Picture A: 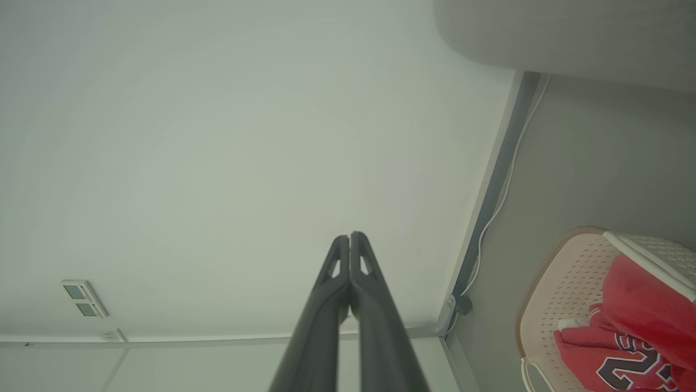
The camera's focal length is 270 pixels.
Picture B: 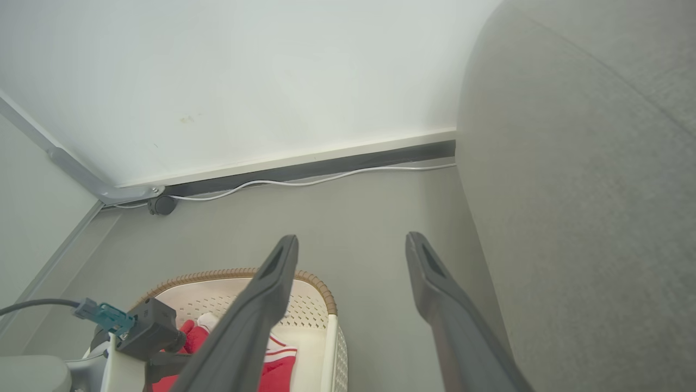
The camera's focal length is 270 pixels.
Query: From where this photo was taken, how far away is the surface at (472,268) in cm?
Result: 44.5 cm
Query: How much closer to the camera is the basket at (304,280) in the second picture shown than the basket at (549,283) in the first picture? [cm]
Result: 13.7 cm
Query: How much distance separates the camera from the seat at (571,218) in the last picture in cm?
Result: 15.6 cm
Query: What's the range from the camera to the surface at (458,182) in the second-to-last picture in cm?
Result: 78.9 cm
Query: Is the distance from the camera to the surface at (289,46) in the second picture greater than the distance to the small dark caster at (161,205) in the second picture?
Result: no
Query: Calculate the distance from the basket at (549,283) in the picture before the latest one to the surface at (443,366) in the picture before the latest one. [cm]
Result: 66.6 cm
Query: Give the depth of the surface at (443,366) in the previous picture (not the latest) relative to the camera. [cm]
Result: 96.8 cm
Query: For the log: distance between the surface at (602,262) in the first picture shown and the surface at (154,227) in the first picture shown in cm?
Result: 105.2 cm
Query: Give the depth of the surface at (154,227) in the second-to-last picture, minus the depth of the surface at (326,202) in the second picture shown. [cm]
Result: 13.7 cm
